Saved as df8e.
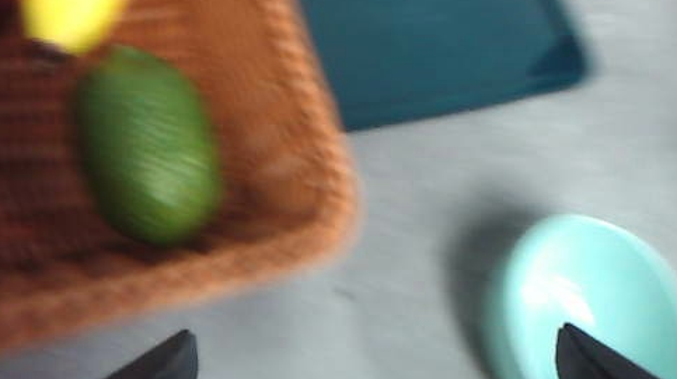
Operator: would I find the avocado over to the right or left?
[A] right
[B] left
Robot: B
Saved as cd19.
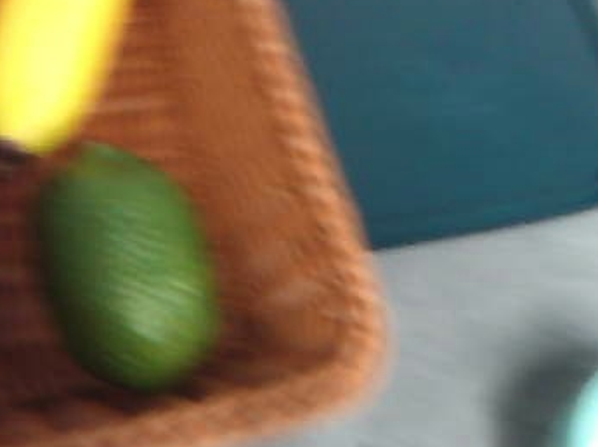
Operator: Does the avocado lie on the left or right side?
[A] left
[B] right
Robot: A
